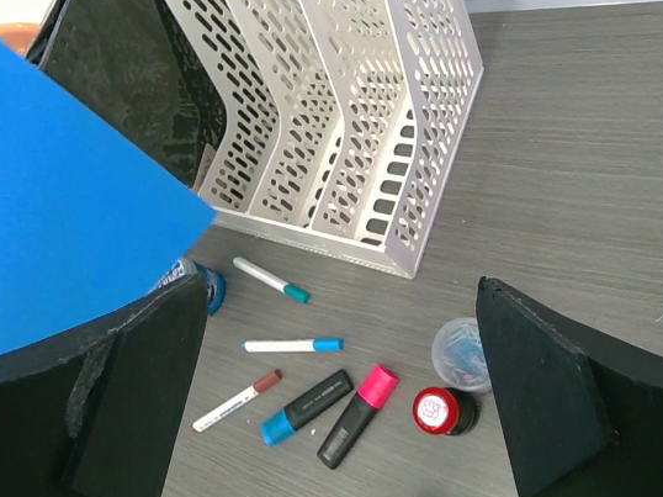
1. Straight-line distance, gripper fingertips to the pink highlighter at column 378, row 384?
[A] 33.1 centimetres
[B] 49.1 centimetres
[A] 33.1 centimetres
2. fingertips to the red-lidded bottle at column 445, row 411, forward component along the gripper's axis only?
[A] 9.8 centimetres
[B] 2.2 centimetres
[C] 4.6 centimetres
[C] 4.6 centimetres
3. fingertips to the blue folder, forward component along the gripper's axis only?
[A] 12.8 centimetres
[B] 24.6 centimetres
[C] 47.4 centimetres
[D] 91.3 centimetres
[A] 12.8 centimetres
4. distance left right from fingers to the red-lidded bottle at column 445, row 411?
[A] right by 7.7 centimetres
[B] left by 7.7 centimetres
[A] right by 7.7 centimetres
